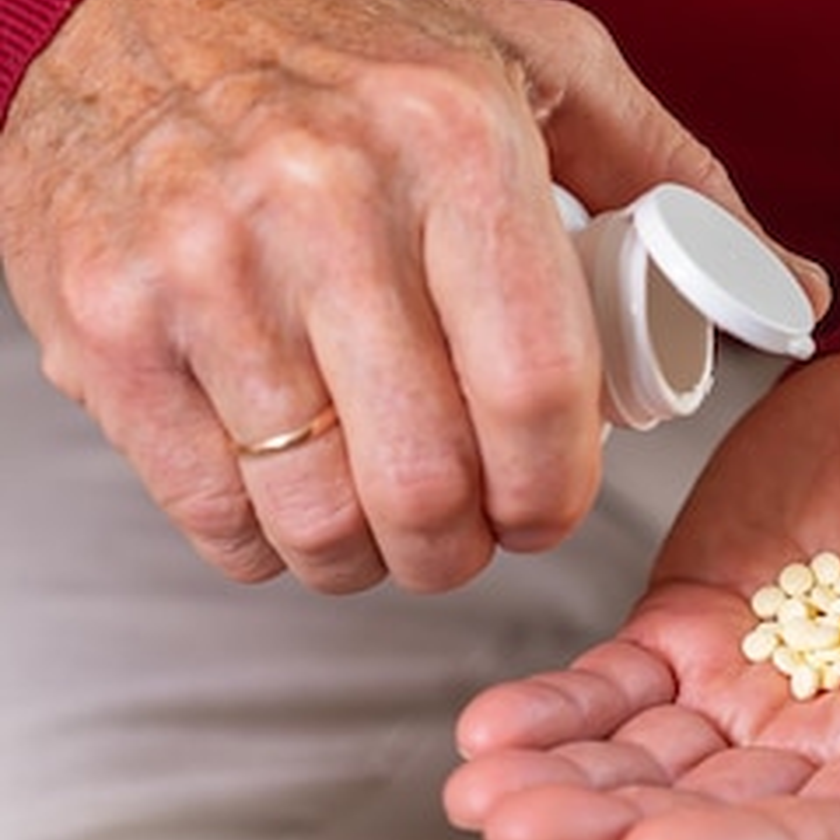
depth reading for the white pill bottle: 1.012 m
